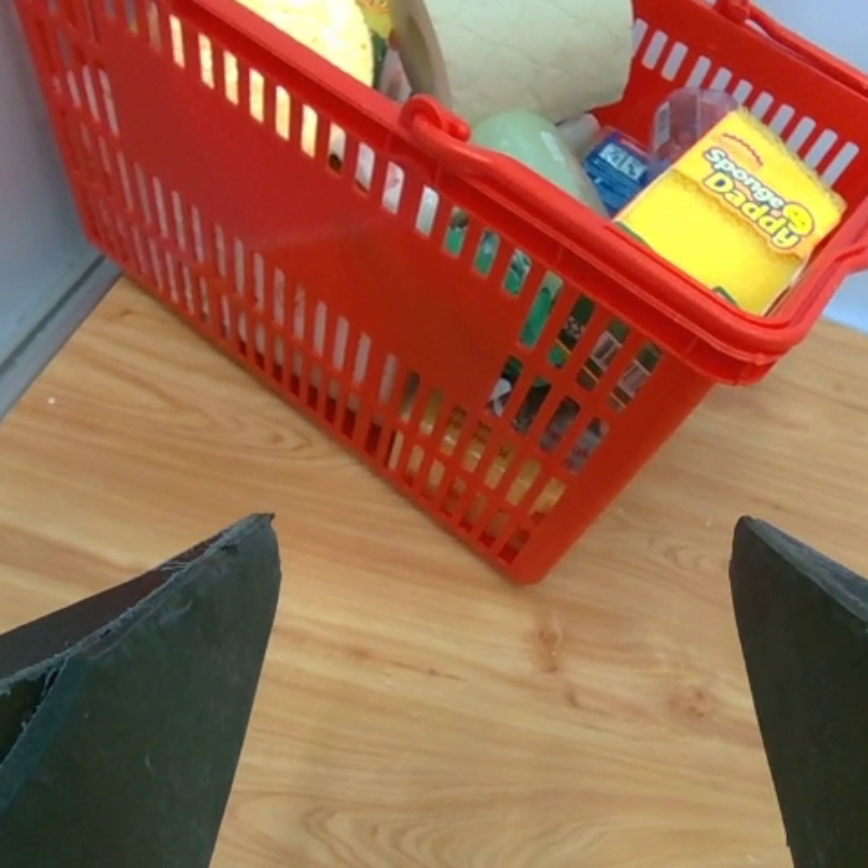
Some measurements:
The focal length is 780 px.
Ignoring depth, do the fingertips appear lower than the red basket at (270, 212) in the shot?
yes
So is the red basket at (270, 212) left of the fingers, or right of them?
left
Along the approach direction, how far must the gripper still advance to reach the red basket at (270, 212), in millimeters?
240 millimeters
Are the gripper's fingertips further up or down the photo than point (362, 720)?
up
